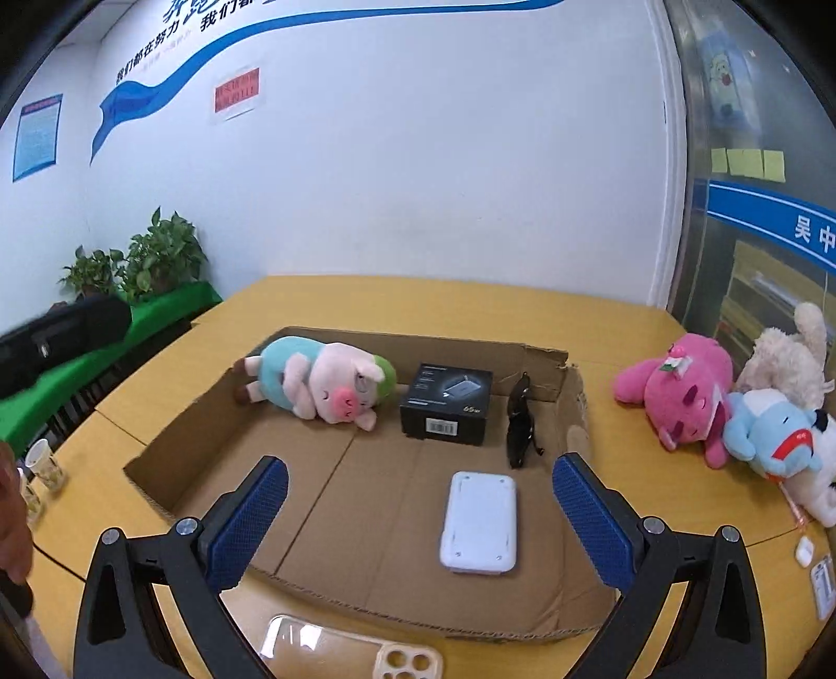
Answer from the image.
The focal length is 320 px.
distance the plant at pixel (166, 255) and the pink plush at pixel (683, 387)

1.451 meters

How wide is the black barcode box at pixel (445, 401) from the gripper's point of view?

0.098 meters

0.15 meters: is the pig plush at pixel (309, 378) wider than that?

no

Not the pixel distance, the real one: how far is the pig plush at pixel (309, 378) from the black barcode box at pixel (445, 401)?

0.165 meters

For the plant at pixel (166, 255) and the pig plush at pixel (309, 378), which is farther from the camera?

the plant

